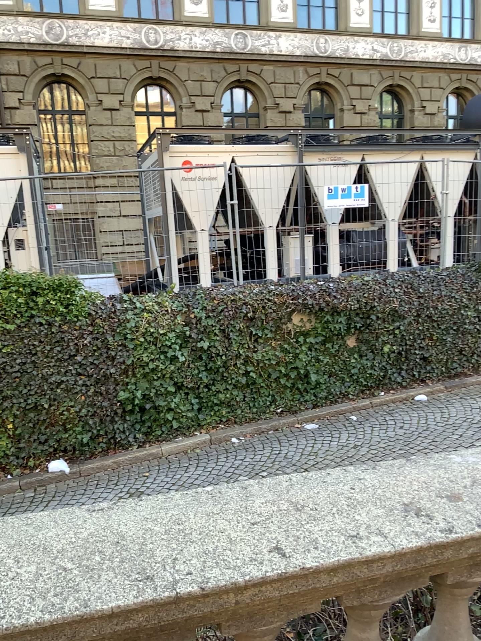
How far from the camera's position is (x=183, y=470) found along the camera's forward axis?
128 cm

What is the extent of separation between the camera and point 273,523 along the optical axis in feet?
3.35

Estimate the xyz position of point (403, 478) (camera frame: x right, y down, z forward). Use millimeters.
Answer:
(370, 372, 1197)

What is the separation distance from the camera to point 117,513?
1.05 metres

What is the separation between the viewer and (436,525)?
102 centimetres

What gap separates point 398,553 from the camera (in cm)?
99

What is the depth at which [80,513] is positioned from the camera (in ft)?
3.45

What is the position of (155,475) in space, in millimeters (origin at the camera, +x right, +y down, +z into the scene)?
(-200, 385, 1260)

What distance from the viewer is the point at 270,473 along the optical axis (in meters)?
1.25

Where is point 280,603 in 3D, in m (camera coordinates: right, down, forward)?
(0.08, 0.55, 1.01)

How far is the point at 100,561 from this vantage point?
0.90 metres

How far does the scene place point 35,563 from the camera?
895 millimetres

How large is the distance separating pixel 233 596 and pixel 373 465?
494 millimetres

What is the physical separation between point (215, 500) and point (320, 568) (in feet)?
0.84
